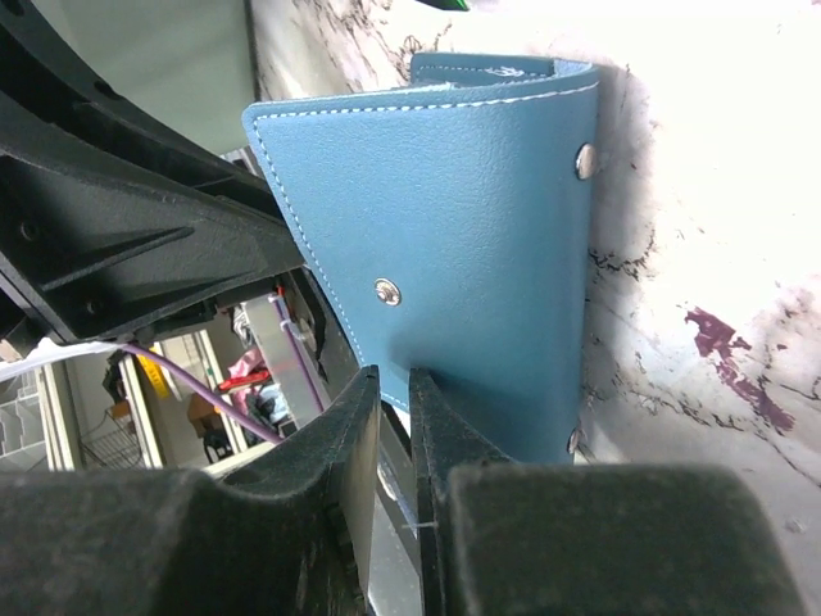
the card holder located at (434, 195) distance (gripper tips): 6 centimeters
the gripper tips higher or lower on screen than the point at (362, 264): lower
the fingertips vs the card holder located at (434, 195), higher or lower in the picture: lower
